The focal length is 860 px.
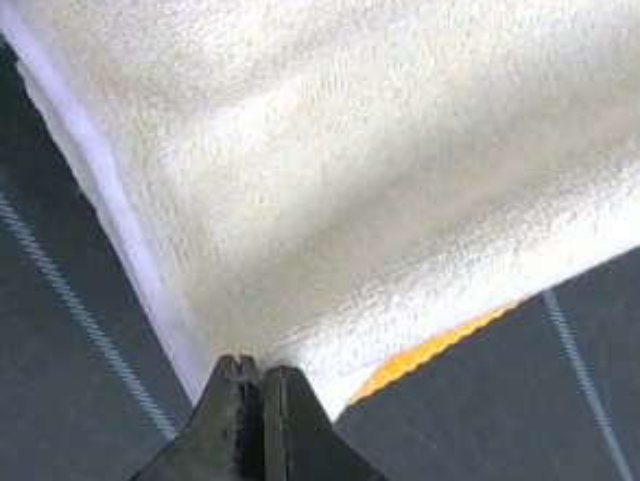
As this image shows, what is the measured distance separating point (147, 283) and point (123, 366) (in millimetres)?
49

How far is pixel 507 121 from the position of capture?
0.588 ft

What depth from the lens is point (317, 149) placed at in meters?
0.17

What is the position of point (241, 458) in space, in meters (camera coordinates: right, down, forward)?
(-0.009, 0.025, 0.098)

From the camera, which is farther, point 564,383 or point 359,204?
point 564,383

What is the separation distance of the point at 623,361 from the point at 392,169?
0.376ft

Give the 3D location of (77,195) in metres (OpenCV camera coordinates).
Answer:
(-0.055, -0.010, 0.192)

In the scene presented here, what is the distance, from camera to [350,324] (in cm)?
15.6

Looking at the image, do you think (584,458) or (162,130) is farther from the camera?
(584,458)

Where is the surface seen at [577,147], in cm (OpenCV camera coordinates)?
(5.1, -1.8, 17.4)

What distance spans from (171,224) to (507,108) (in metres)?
0.07

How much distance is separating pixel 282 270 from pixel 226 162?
24 millimetres

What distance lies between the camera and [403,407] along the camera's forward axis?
23.4cm

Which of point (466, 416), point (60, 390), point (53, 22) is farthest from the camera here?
point (466, 416)

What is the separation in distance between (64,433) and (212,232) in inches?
3.07

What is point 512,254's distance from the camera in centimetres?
16.3

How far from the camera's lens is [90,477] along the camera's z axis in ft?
0.71

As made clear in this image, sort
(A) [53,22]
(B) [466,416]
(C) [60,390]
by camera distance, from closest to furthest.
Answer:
(A) [53,22], (C) [60,390], (B) [466,416]

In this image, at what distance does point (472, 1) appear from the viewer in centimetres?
17.9

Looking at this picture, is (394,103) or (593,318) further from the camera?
(593,318)

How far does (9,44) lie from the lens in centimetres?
16.7

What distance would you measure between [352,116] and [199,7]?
0.04 meters

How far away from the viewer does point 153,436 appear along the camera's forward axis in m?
0.22
